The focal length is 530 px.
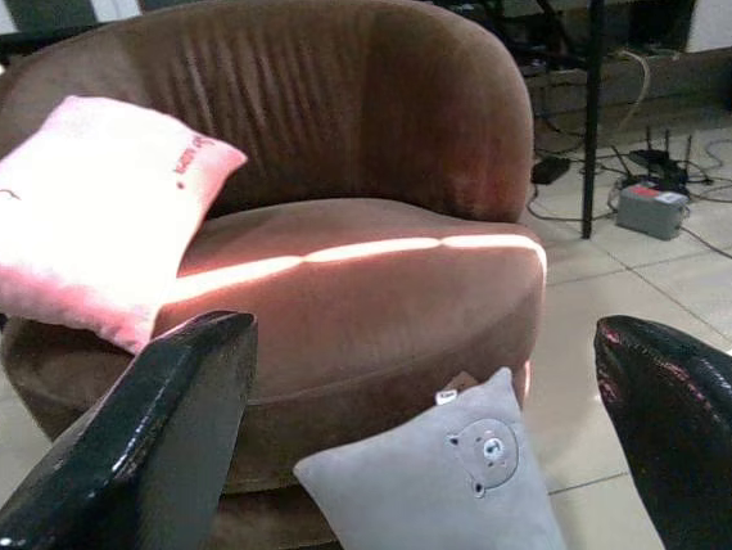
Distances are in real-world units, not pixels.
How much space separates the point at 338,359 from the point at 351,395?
43 millimetres

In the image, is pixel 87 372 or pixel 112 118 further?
pixel 112 118

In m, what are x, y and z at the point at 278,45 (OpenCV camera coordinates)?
(-0.157, -0.411, 0.953)

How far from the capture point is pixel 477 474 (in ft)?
1.785

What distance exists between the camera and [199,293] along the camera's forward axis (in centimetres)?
65.3

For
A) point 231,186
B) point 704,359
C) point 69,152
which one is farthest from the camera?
point 231,186

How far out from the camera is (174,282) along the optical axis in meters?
0.678

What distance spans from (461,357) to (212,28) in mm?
744

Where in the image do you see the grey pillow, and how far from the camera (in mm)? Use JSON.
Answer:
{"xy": [452, 508], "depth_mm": 528}

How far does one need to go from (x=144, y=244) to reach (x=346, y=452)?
1.129ft

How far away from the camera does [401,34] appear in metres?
0.884

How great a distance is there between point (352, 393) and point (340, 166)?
1.710 ft

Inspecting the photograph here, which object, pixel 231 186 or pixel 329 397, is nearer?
pixel 329 397

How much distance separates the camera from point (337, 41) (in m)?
0.941

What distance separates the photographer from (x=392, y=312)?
1.996 feet

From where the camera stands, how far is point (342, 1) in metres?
0.961

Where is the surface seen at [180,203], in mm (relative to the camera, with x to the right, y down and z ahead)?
(-246, -95, 710)

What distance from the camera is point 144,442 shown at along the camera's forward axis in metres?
0.062
